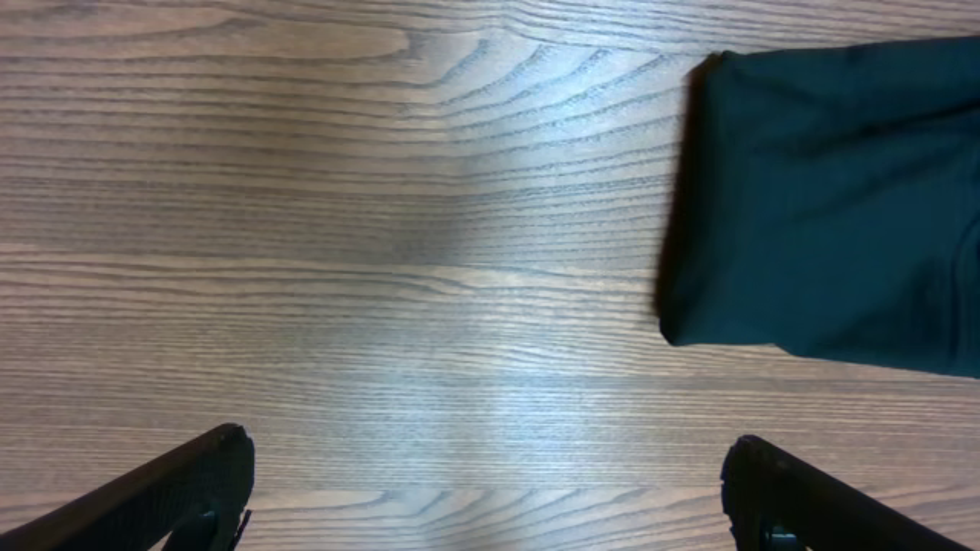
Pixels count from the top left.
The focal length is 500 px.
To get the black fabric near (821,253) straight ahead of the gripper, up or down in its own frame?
Down.
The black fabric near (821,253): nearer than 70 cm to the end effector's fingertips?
Yes.
